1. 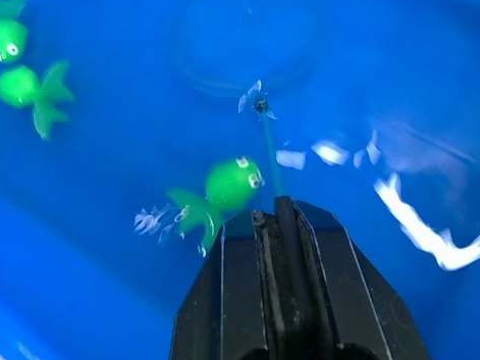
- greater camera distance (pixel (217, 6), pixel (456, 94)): Pixel (217, 6).
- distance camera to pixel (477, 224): 124 mm.
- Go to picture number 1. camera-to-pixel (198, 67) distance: 159 mm.
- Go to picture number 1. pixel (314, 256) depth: 68 mm.
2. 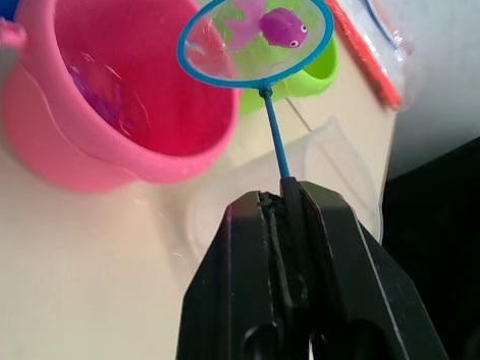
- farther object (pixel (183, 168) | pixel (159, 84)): Pixel (159, 84).
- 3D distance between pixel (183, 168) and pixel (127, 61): 93 mm.
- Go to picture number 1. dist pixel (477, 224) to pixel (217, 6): 124 mm.
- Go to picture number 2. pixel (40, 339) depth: 200 mm.
